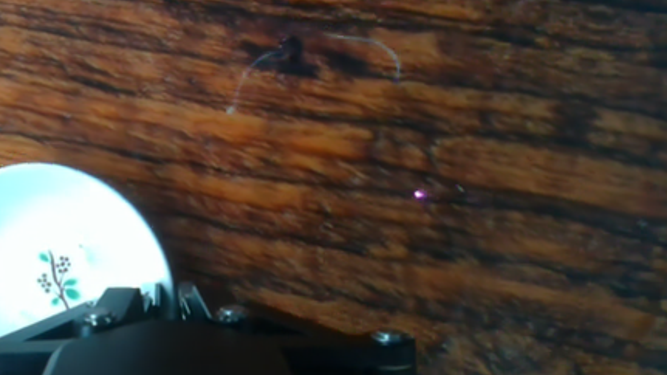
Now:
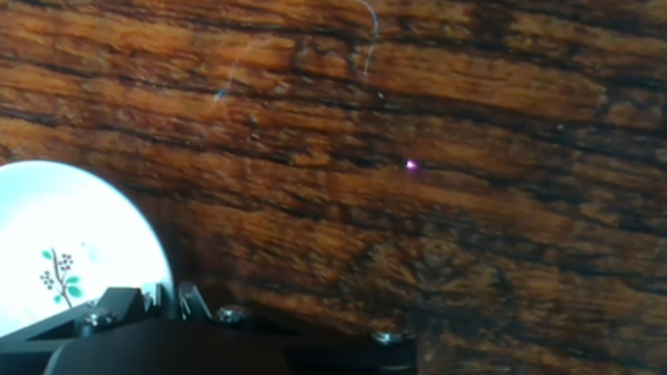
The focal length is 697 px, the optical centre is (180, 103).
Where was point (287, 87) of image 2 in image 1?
[363, 178]
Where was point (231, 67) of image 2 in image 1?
[306, 156]
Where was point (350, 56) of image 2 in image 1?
[429, 148]
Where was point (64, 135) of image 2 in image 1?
hidden
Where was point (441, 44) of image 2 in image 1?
[523, 139]
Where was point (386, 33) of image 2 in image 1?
[466, 126]
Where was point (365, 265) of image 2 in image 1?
[439, 357]
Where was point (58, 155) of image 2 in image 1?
hidden
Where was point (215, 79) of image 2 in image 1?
[290, 168]
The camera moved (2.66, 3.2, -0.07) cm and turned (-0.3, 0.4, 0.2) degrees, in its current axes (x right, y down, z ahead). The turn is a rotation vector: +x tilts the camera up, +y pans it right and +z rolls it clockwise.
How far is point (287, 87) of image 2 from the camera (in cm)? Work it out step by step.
Same point in image 1: (363, 178)
Lens distortion: small
Corrected for the turn = (363, 178) rotated by (0.3, -0.4, -0.2) degrees = (358, 174)
Parallax in y = 174 − 87 = 87 px
Pixels from centre = 174 − 103 = 71 px
Depth = (focal length × move down − pixels from centre × move ahead) / parallax = (697 × 3.2 − 71 × (-0.07)) / 87 = (2230.4 − (-4.97)) / 87 = 2235.37 / 87 = 25.7 cm
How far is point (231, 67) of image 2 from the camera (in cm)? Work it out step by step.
Same point in image 1: (306, 156)
Lens distortion: small
Corrected for the turn = (306, 156) rotated by (0.3, -0.4, -0.2) degrees = (301, 152)
Parallax in y = 152 − 67 = 85 px
Pixels from centre = 152 − 103 = 49 px
Depth = (focal length × move down − pixels from centre × move ahead) / parallax = (697 × 3.2 − 49 × (-0.07)) / 85 = (2230.4 − (-3.43)) / 85 = 2233.83 / 85 = 26.3 cm
